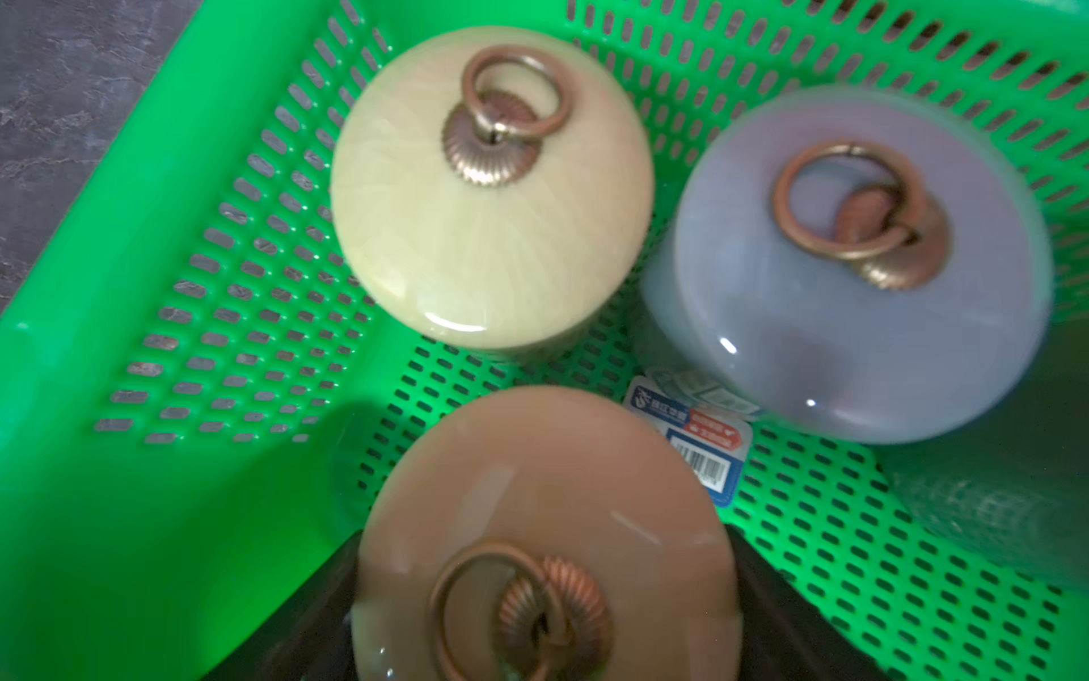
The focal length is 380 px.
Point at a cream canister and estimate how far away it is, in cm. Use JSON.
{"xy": [489, 193], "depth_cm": 8.2}
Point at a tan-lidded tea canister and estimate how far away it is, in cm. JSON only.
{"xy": [547, 501], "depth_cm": 6.7}
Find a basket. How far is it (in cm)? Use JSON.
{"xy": [119, 501], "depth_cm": 10.0}
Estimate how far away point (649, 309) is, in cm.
12.2
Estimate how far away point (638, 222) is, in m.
0.091
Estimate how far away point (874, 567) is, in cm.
15.3
